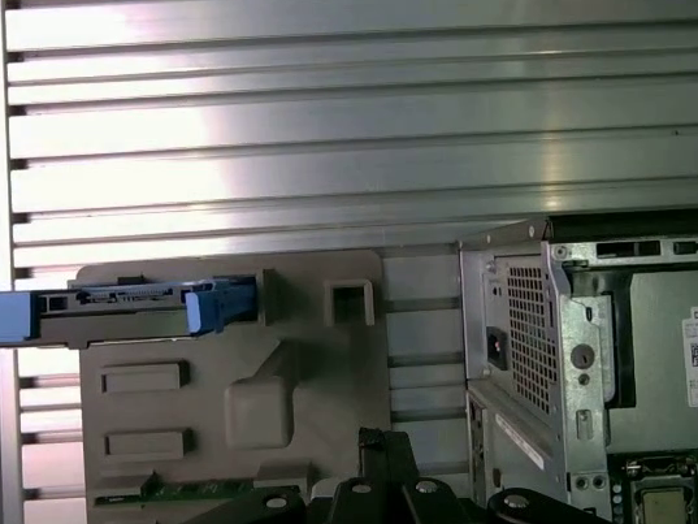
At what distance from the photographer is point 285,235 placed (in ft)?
1.23

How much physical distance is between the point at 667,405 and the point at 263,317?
221 millimetres

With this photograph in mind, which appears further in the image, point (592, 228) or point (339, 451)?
point (339, 451)

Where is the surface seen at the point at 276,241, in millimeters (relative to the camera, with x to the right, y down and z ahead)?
(-53, -15, 373)

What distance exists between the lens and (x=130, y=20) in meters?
0.37

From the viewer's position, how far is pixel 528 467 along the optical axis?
25.0cm

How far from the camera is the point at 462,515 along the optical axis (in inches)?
3.91

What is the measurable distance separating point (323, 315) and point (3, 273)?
0.769 feet

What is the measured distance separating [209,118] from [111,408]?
21.7 centimetres

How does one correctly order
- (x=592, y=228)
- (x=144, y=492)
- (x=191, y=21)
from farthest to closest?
(x=191, y=21), (x=144, y=492), (x=592, y=228)

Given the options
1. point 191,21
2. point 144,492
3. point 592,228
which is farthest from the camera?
point 191,21

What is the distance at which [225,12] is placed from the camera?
1.225ft

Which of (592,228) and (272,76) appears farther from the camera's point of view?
(272,76)

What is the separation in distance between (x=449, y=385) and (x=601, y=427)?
175 mm

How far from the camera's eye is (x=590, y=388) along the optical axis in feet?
0.66

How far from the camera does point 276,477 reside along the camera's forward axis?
350 millimetres

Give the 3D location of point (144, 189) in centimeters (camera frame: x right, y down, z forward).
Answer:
(-14.8, -5.3, 37.3)

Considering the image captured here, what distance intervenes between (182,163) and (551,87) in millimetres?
278

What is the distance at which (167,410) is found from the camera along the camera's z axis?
1.185 feet

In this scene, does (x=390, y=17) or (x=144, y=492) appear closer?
(x=144, y=492)

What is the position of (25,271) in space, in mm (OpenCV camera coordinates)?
(-235, 7, 373)

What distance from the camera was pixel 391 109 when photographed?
37.5 cm

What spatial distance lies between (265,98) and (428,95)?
0.12 m
